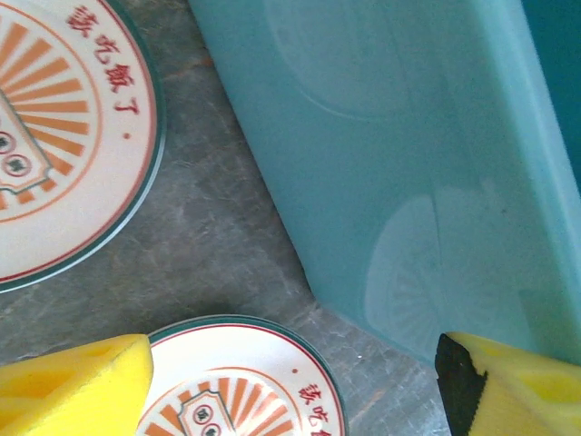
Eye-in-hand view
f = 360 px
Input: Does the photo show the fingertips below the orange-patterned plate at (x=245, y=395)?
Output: no
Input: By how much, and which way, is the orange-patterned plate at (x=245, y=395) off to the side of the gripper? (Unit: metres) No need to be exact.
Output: left by 0.03
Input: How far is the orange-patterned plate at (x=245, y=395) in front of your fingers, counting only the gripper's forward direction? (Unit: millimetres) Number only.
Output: 82
